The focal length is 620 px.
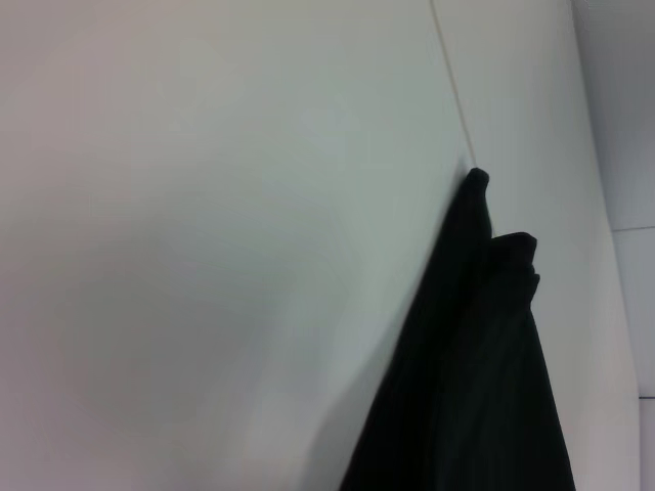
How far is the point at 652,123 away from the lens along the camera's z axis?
0.878m

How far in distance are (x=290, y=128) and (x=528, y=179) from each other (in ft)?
1.157

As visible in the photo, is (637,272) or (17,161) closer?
(17,161)

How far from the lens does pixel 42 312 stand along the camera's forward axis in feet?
0.368

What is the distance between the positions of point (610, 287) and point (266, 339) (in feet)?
2.827

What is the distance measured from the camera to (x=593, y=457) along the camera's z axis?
2.091 ft

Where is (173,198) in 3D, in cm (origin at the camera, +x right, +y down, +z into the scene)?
(-3.4, -1.2, 14.4)

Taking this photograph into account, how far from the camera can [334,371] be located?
0.661ft

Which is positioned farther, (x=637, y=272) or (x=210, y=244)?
(x=637, y=272)

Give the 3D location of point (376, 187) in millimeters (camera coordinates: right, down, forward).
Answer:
(22, -24, 244)

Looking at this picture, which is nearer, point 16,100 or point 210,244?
point 16,100

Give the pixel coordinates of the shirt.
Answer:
(481, 389)

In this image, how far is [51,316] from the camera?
0.114 metres

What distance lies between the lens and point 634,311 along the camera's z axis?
3.493 feet

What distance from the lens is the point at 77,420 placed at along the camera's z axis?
0.382 ft

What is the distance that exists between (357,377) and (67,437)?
117 millimetres

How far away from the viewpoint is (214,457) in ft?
0.486

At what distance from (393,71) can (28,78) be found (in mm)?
184
